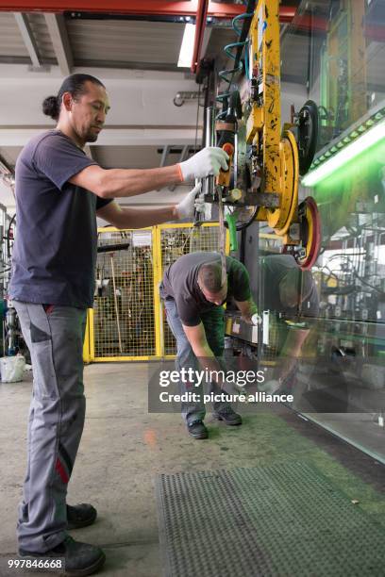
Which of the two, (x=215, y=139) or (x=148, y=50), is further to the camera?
(x=148, y=50)

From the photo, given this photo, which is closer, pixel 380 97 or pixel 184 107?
pixel 380 97

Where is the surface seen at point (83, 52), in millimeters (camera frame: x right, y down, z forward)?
(-1319, -2860, 5039)

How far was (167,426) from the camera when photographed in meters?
2.95

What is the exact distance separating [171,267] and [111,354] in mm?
3308

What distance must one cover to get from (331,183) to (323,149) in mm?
224

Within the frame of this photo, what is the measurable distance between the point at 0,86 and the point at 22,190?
15.9 feet

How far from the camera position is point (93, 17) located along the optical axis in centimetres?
386

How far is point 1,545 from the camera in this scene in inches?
61.2

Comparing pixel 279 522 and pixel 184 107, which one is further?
pixel 184 107

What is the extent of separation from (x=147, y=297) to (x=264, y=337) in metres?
2.98

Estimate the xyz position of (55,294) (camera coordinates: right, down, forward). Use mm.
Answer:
(-487, 22, 1477)

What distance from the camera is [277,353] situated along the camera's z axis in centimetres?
319

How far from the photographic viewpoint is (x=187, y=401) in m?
2.85

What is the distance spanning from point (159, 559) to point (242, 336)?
2.47m

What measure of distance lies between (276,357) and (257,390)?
0.64m

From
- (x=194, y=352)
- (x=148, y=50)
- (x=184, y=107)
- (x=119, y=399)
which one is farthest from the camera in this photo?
(x=184, y=107)

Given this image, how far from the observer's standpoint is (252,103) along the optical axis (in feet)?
7.87

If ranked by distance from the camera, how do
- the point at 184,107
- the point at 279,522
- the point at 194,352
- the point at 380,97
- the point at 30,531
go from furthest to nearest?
1. the point at 184,107
2. the point at 194,352
3. the point at 380,97
4. the point at 279,522
5. the point at 30,531

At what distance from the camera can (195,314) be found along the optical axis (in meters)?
2.61

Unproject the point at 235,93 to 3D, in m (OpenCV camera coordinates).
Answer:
(0.24, -1.08, 2.31)

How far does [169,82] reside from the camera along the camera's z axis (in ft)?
18.1

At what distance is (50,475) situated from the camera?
1.42 metres
